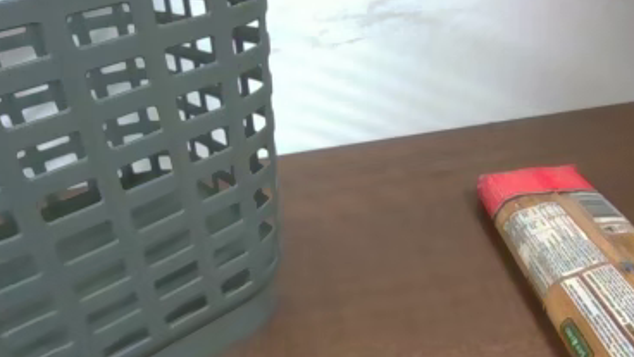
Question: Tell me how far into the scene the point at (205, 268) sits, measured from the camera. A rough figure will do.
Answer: 316 millimetres

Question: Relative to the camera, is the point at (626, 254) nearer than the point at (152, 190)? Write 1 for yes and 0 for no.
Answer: 0

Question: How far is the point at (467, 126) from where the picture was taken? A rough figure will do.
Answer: 633 millimetres

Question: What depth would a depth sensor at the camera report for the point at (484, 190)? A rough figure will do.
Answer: 454 millimetres

